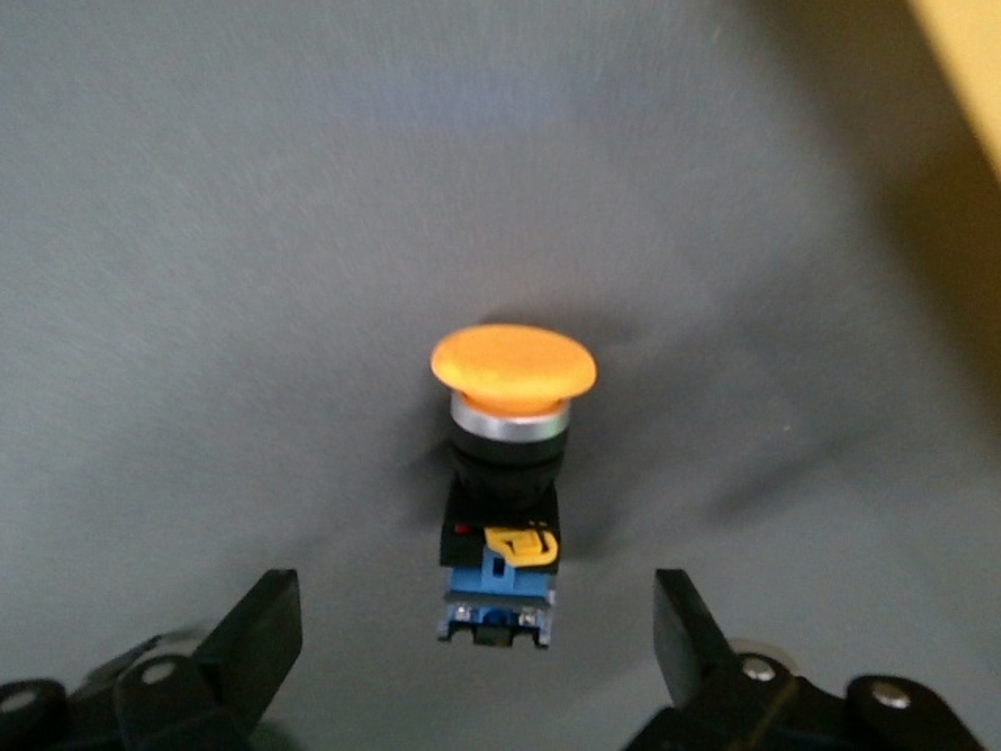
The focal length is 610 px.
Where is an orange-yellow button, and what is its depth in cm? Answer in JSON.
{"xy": [509, 368], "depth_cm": 13.5}
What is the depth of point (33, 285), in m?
0.156
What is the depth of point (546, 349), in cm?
14.1
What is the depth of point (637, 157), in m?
0.144
